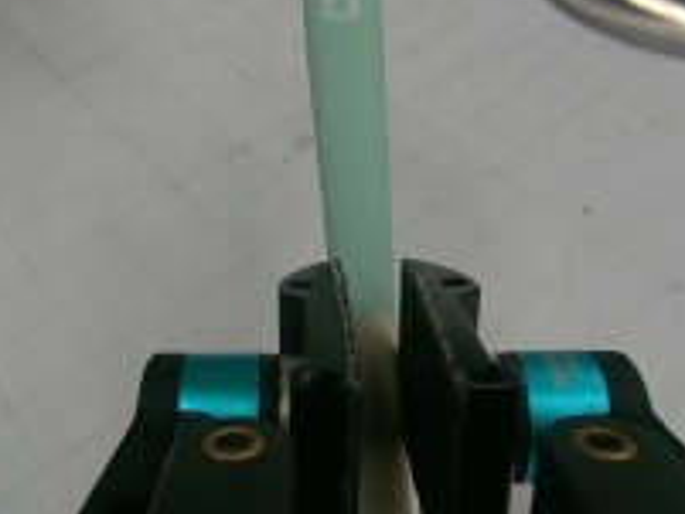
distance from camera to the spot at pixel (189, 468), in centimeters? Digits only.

6

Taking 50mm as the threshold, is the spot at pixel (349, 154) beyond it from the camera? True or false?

True

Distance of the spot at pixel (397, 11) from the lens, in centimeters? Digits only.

28

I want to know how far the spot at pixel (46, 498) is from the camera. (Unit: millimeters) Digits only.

155

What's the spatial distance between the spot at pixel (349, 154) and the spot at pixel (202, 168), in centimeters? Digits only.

12

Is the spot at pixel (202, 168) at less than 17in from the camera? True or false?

True

